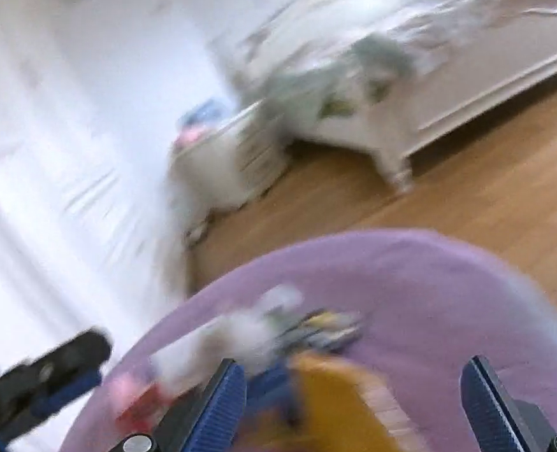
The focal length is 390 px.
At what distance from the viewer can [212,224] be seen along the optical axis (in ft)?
9.834

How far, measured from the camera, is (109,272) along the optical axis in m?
1.262

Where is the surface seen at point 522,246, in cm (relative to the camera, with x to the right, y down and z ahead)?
(76.1, 4.8, 107.5)

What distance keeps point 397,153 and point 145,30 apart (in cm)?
245.0

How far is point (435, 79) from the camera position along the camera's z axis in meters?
1.624

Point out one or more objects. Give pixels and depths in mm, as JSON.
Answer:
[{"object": "white bed", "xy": [441, 55], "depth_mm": 1552}, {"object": "round purple-covered table", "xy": [536, 304], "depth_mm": 220}]

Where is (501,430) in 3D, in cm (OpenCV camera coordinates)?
(5.2, 4.9, 7.4)

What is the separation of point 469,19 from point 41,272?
6.409ft

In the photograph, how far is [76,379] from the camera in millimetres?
159

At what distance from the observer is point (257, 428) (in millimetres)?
256

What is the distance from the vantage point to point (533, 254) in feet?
3.344

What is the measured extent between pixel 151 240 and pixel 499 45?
204.1cm

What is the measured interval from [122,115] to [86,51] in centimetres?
60.4

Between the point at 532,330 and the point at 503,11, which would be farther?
the point at 503,11

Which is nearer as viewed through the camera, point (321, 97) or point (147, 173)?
point (321, 97)

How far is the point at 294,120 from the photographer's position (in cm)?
290.9

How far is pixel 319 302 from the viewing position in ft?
1.233
